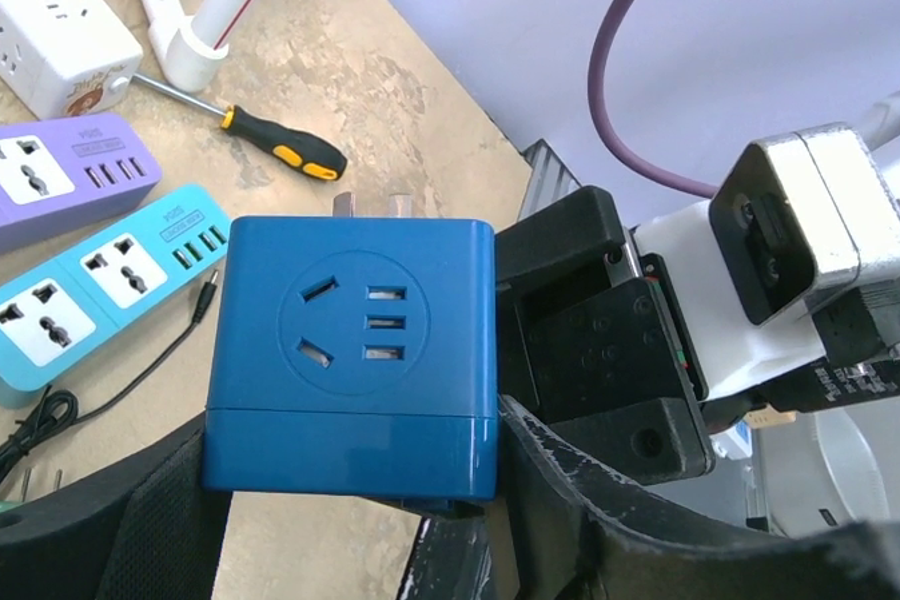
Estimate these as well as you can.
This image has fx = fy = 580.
Let's figure out how wide the blue socket block at pixel (354, 401) is.
Answer: approx. 0.059 m
Order the blue socket block at pixel (354, 401) and the screwdriver at pixel (291, 144) by distance to the camera: which is closest?
Answer: the blue socket block
